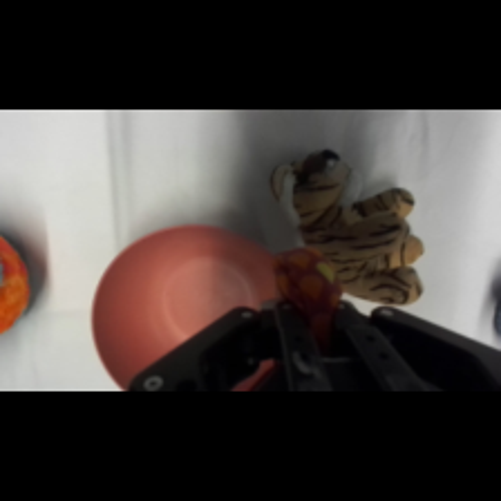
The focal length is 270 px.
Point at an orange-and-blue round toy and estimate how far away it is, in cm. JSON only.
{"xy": [14, 285], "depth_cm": 23.4}
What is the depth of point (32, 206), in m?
0.26
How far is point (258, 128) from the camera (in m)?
0.24
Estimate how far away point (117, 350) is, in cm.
23.8
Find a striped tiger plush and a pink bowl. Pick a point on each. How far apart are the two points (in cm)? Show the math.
Striped tiger plush: pixel (372, 247), depth ~ 19.1 cm
Pink bowl: pixel (168, 285), depth ~ 26.5 cm
Offset in the image plane ~ 17.0 cm
Depth offset = 26.5 - 19.1 = 7.4 cm
Distance = sqrt(offset in the image plane**2 + depth offset**2) = sqrt(17.0**2 + 7.4**2) = 18.5 cm
